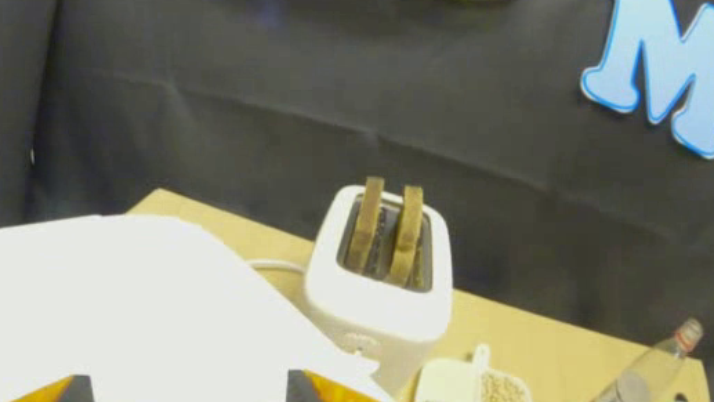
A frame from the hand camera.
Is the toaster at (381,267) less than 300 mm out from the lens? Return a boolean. False
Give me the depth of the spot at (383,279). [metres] It's 0.414 m away.
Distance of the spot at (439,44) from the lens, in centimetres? I'd say 64.8 cm.
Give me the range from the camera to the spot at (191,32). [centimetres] Depth: 66.1 cm.
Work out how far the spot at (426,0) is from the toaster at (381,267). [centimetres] ~46.5 cm
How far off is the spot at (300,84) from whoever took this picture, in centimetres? It's 69.5 cm away.
